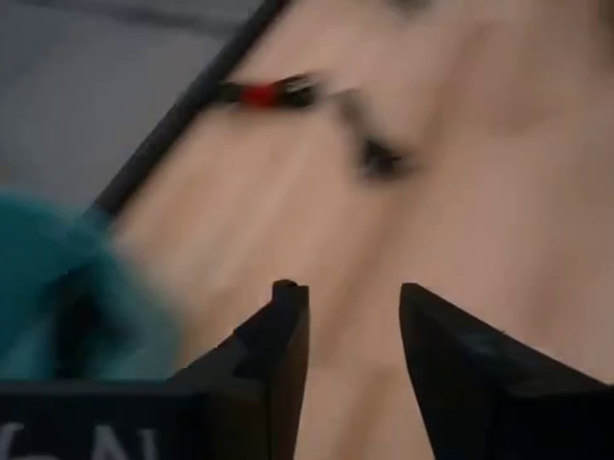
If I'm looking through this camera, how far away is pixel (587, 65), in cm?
About 40.6 centimetres
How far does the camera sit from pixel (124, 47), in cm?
About 225.4 centimetres
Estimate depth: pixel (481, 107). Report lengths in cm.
About 40.9 centimetres
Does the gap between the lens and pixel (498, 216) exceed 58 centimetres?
No
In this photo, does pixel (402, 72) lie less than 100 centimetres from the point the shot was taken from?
Yes
